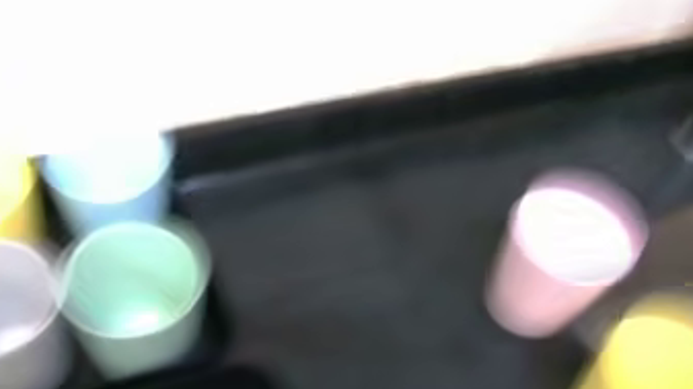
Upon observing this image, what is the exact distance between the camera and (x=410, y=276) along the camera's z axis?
50.4 cm

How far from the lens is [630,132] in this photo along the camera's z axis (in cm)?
69.6

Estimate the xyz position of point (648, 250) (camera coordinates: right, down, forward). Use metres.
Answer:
(0.250, 0.048, 0.583)

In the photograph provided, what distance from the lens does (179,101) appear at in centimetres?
47.0

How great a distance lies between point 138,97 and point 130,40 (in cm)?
4.5

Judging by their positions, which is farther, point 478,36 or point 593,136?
point 593,136

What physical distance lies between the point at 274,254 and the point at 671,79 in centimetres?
48.6

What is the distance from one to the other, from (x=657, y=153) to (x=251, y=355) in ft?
1.511

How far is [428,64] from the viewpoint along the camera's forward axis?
22.13 inches

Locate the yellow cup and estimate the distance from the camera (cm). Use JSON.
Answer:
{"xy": [654, 381], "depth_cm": 39.6}

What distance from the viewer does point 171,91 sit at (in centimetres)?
46.1

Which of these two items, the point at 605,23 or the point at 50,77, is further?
the point at 605,23

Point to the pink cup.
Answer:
(562, 252)

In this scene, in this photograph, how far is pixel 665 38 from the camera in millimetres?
692

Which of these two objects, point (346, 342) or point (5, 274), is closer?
point (5, 274)

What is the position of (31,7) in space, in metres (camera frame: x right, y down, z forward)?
(-0.181, -0.107, 0.376)

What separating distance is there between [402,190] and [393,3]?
0.149m

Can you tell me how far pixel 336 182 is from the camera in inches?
21.95

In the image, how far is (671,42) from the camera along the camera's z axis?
698 mm
